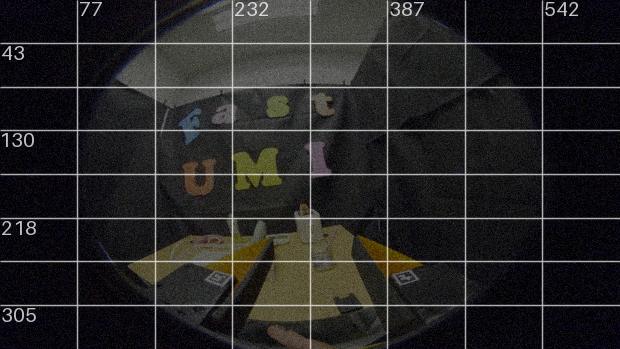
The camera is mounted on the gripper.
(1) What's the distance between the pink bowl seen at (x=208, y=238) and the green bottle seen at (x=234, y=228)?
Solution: 256 mm
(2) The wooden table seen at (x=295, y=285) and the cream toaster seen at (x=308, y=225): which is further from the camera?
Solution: the cream toaster
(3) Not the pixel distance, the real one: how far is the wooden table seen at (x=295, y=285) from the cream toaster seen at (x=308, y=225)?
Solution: 411 mm
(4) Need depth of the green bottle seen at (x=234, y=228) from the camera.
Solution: 741 mm
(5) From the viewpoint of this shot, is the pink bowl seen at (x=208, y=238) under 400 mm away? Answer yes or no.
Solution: no
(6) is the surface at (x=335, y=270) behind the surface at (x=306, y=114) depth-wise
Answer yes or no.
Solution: no
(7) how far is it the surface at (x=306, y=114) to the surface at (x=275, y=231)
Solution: 1050 mm
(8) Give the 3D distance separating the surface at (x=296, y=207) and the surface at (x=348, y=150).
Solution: 630 mm
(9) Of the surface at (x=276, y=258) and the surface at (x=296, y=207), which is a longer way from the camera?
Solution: the surface at (x=296, y=207)
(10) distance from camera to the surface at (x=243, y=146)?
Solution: 1043 mm
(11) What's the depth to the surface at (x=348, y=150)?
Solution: 1164 mm
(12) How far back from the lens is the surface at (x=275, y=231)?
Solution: 1019 mm
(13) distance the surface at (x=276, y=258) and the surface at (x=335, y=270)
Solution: 247 mm
